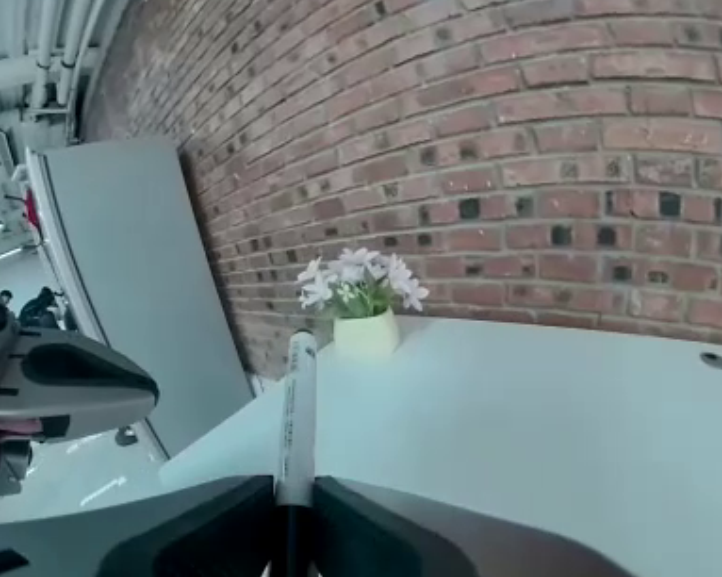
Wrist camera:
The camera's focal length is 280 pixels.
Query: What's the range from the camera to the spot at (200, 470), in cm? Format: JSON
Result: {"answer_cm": 29.1}
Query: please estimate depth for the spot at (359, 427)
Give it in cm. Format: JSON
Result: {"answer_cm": 36.5}
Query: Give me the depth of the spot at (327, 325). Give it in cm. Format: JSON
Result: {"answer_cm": 94.2}
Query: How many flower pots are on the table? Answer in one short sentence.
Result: There is one flower pot on the table.
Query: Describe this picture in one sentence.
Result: A gripper holds a white marker in front of a white table with a small pot of white flowers on it, beside a brick wall.
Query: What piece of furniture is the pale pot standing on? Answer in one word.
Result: Table
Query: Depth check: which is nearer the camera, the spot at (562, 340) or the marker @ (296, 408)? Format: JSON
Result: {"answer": "marker @ (296, 408)"}
